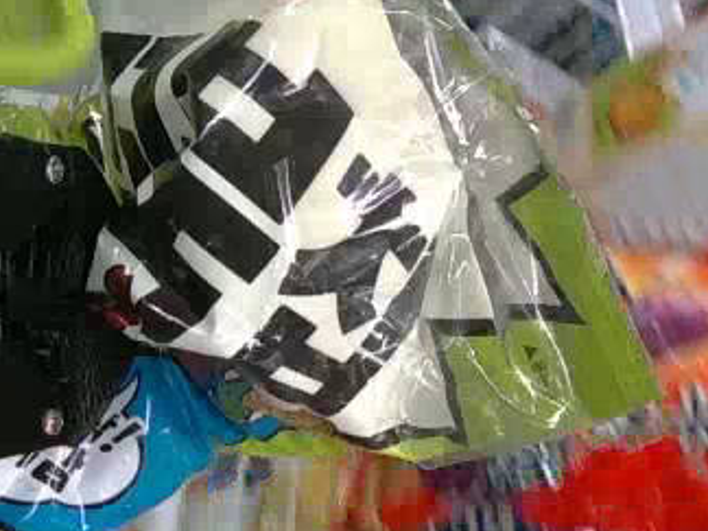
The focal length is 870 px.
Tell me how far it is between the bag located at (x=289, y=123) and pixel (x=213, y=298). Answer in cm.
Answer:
3.3 centimetres
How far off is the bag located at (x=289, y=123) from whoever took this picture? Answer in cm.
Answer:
15.0 centimetres
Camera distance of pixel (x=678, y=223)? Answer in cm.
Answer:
42.7 centimetres
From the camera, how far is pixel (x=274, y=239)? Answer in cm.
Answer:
15.1 centimetres
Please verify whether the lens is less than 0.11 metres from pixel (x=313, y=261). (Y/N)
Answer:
N
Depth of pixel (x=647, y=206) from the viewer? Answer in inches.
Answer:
17.2 inches
